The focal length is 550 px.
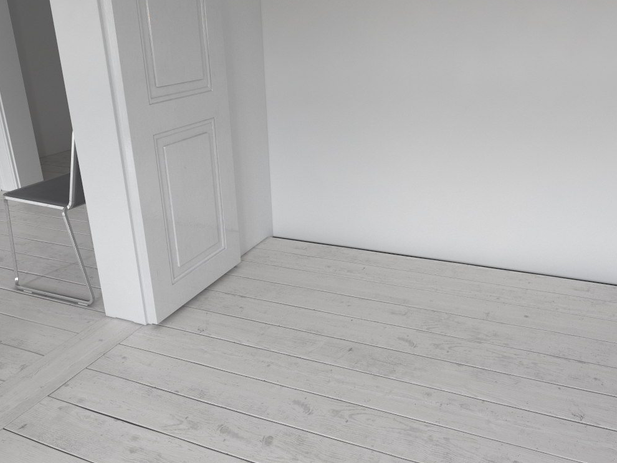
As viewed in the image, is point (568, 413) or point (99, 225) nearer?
point (568, 413)

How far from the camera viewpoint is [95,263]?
290 cm

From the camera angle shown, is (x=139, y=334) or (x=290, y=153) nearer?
(x=139, y=334)

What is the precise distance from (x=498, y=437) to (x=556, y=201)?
132 cm

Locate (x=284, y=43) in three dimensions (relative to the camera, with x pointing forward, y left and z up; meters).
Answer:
(2.82, 0.12, 0.96)

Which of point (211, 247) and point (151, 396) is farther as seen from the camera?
point (211, 247)

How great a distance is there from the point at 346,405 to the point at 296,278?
0.96 meters

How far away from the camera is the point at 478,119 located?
2561mm

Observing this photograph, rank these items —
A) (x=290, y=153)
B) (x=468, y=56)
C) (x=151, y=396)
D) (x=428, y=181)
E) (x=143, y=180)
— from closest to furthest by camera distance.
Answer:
(x=151, y=396) → (x=143, y=180) → (x=468, y=56) → (x=428, y=181) → (x=290, y=153)

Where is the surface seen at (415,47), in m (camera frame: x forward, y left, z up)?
(2.57, -0.50, 0.85)

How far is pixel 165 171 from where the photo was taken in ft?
7.16

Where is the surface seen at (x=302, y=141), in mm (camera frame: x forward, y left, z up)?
(2969, 32, 481)

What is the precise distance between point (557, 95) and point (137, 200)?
181 cm

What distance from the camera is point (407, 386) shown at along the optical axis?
1.86 metres

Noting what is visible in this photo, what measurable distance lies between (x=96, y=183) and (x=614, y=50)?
7.04 feet

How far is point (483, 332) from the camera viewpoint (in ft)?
7.10

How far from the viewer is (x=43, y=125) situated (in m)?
5.27

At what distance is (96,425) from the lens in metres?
1.73

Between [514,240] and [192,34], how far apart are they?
175 cm

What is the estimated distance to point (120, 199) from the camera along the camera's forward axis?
211 centimetres

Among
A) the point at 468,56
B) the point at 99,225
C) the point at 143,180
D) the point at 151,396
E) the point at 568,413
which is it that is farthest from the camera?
the point at 468,56

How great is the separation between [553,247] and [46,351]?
2.25 metres

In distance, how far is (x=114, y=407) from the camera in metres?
1.80
